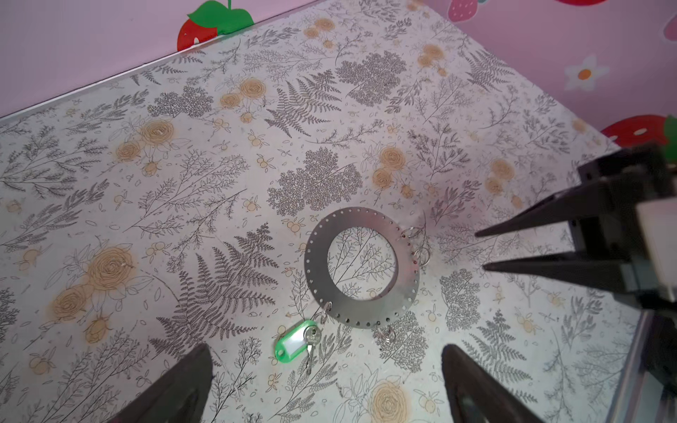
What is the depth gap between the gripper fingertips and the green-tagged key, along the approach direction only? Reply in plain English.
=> That'd be 10.2 centimeters.
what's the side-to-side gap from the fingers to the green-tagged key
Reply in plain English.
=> 3.7 centimeters to the left, approximately.
